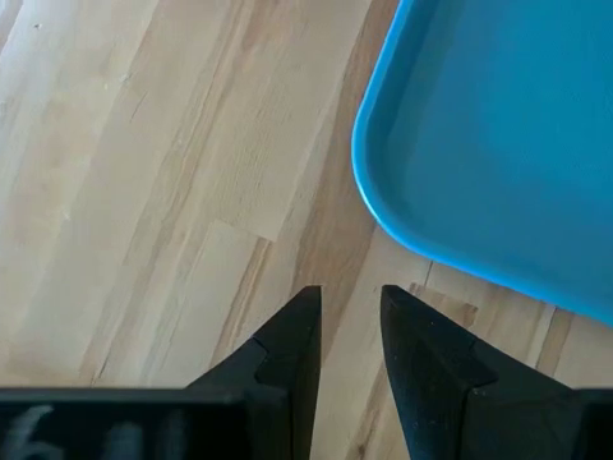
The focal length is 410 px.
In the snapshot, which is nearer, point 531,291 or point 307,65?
point 531,291

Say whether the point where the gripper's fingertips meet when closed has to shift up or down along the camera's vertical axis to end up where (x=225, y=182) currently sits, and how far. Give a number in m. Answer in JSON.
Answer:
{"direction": "up", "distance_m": 0.051}

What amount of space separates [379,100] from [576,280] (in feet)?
0.538

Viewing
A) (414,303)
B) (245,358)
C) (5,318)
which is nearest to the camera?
(245,358)

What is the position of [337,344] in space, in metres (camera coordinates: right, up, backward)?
(0.020, -0.071, -0.256)

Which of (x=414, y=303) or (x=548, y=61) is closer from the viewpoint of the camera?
(x=414, y=303)

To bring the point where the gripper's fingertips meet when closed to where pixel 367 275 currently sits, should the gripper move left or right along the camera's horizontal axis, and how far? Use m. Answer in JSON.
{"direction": "right", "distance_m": 0.025}

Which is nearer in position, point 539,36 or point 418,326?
point 418,326

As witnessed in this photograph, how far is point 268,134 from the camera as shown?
0.270 meters

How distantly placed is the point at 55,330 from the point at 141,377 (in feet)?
0.211

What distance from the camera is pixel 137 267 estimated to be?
26.9 centimetres

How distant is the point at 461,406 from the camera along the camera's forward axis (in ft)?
0.196

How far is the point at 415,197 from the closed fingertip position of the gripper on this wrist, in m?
0.164

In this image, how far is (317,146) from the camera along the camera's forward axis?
0.267 metres

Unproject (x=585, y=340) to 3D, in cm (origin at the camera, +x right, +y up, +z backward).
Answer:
(17.1, -6.8, -24.5)

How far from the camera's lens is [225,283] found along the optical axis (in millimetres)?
264

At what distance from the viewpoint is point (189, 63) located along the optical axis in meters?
0.277

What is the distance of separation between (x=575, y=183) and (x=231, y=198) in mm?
217

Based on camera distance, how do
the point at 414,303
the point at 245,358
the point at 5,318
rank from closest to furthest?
the point at 245,358 < the point at 414,303 < the point at 5,318

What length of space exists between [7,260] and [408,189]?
0.265m

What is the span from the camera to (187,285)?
0.266m

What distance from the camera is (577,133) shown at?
0.255m

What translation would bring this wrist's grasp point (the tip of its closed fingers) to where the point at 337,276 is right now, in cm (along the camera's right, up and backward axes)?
(0.6, -0.9, -15.0)

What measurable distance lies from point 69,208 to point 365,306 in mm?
203

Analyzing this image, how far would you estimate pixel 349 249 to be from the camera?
260mm

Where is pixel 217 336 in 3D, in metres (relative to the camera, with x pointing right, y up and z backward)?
(-0.056, -0.067, -0.262)

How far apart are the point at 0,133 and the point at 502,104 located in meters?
0.331
